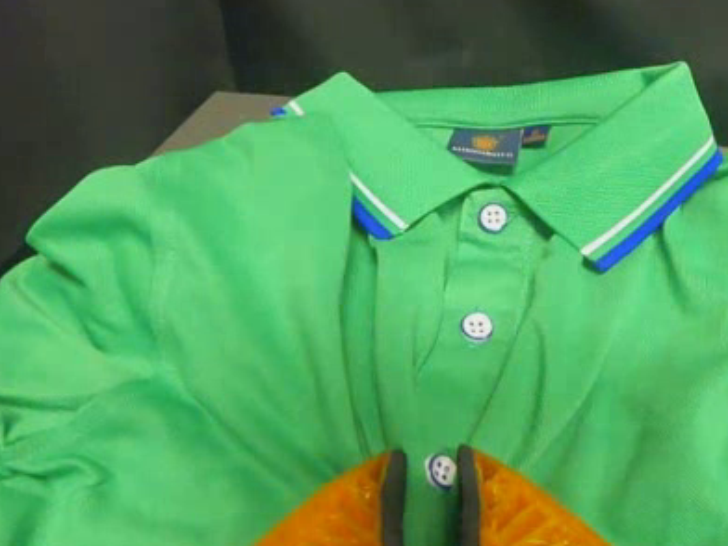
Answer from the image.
Input: What's farther from the viewpoint: the spot at (524, 73) or the spot at (227, 474)?
Output: spot at (524, 73)
Input: How far is the spot at (626, 455) from me, looking through this camera? In centimetres, please. Digits only.
Output: 14.9
Input: Distance between the spot at (312, 515) and the spot at (260, 169) please
In centimetres, please. Digits only.
Output: 14.2
Input: Where along the depth axis is the spot at (623, 359), counting from the camera? In centimetres, please. Digits only.
Output: 17.0
Input: how far away is the spot at (260, 169) from the camera in this shot
In centimetres, please. Digits only.
Output: 21.5
Input: What's the z-distance of the spot at (483, 500) from the camera? In centimetres, please. Digits only.
Output: 12.1
Input: what depth is the spot at (312, 515) at
In centimetres, please. Digits only.
Output: 11.8
